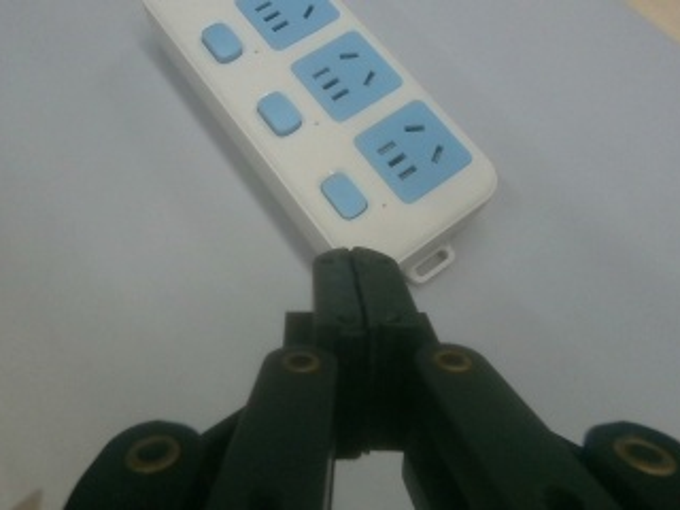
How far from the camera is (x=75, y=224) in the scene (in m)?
0.189

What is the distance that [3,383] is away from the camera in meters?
0.168

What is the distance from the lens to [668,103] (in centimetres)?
23.2

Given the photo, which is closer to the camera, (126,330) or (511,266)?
(126,330)

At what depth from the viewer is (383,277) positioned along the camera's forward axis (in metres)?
0.103

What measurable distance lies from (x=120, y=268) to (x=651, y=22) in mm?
287

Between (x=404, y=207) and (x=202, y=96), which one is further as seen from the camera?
(x=202, y=96)

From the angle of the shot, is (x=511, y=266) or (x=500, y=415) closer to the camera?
(x=500, y=415)

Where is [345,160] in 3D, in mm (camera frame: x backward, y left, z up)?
(-175, -2, 36)

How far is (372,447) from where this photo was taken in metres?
0.082

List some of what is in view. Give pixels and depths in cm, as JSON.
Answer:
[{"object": "power strip", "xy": [328, 96], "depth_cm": 18.3}]

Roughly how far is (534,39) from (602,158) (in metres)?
0.070

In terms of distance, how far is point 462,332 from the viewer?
19.0cm

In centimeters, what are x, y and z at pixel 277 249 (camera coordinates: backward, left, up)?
(-19.4, 2.7, 0.2)

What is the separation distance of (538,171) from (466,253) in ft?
0.178

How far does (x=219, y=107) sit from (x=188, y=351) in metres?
0.099

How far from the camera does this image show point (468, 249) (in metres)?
0.201

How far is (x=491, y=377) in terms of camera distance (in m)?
0.070
